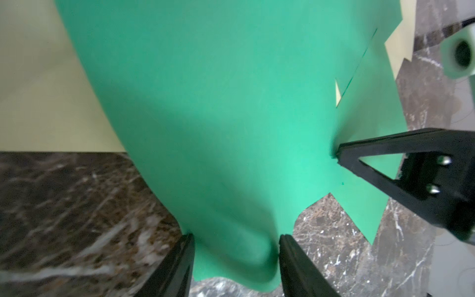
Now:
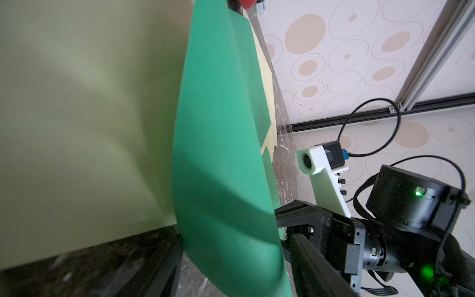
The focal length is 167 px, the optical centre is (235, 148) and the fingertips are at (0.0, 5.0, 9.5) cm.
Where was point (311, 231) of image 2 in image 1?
[445, 163]
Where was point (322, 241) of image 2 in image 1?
[467, 176]
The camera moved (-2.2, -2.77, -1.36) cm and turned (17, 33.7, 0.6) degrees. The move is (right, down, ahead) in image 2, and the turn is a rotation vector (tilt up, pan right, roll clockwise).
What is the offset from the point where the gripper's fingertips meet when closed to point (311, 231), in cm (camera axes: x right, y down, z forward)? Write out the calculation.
In image 1: (445, 163)
Lens distortion: small, but non-square pixels can throw off triangulation
Estimated depth ≈ 17.6 cm
Right of the camera ≈ 8.1 cm
Down from the camera ≈ 8.3 cm
Offset = (right, down, depth) - fingertips = (8.1, 8.3, 17.6) - (0.0, 5.0, 9.5) = (8.1, 3.3, 8.1) cm
Between the fingers? no
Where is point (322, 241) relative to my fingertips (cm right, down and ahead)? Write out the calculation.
In image 1: (467, 176)
Lens distortion: small, but non-square pixels can throw off triangulation
Estimated depth ≈ 17.3 cm
Right of the camera ≈ 9.1 cm
Down from the camera ≈ 9.1 cm
Offset = (right, down, depth) - fingertips = (9.1, 9.1, 17.3) - (0.0, 5.0, 9.5) = (9.1, 4.1, 7.8) cm
Between the fingers? no
